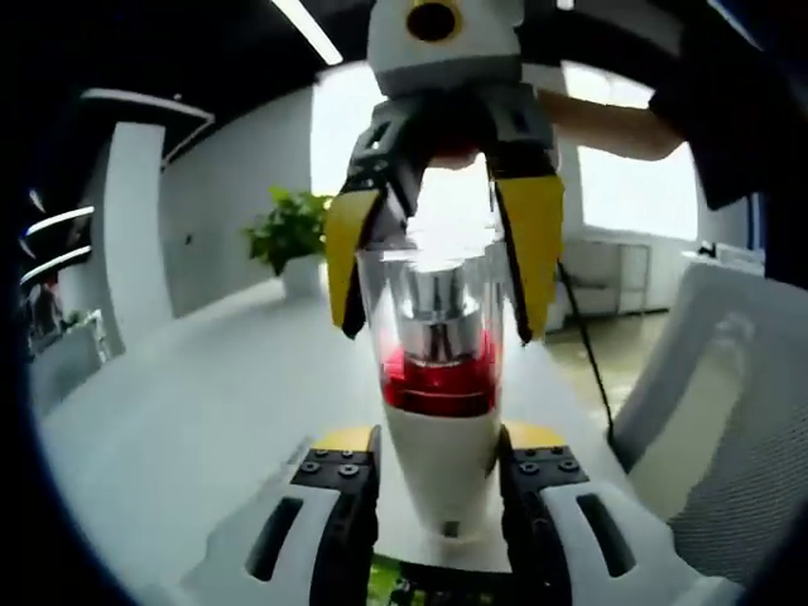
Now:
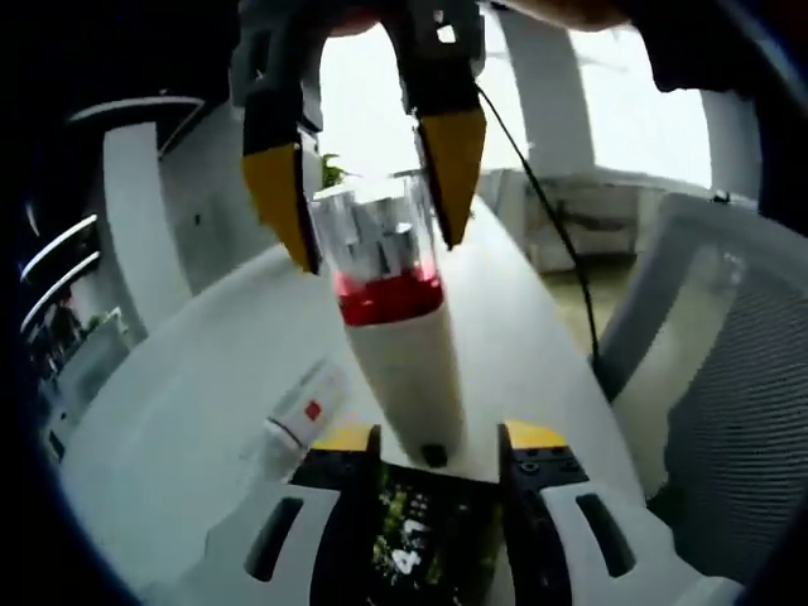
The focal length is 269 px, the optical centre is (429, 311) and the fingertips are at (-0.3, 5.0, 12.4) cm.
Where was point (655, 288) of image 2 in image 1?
[678, 356]
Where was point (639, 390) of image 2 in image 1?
[655, 462]
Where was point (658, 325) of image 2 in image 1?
[678, 395]
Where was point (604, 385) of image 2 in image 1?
[620, 458]
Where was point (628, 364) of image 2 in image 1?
[646, 435]
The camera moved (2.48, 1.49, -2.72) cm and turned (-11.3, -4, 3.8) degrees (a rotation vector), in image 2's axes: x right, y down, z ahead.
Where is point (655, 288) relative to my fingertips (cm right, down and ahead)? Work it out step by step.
In image 1: (678, 356)
Lens distortion: too large to triangulate
Estimated depth ≈ 14.9 cm
Right of the camera ≈ 17.1 cm
Down from the camera ≈ -1.7 cm
Offset = (right, down, depth) − fingertips = (17.1, -1.7, 14.9) − (-0.3, 5.0, 12.4) = (17.4, -6.7, 2.5) cm
Is that point where the fingertips would close? no
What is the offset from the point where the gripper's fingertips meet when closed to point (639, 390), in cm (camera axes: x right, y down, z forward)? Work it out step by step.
In image 1: (655, 462)
Lens distortion: too large to triangulate
Estimated depth ≈ 15.6 cm
Right of the camera ≈ 16.5 cm
Down from the camera ≈ 6.2 cm
Offset = (right, down, depth) − fingertips = (16.5, 6.2, 15.6) − (-0.3, 5.0, 12.4) = (16.8, 1.2, 3.2) cm
Is that point where the fingertips would close? no
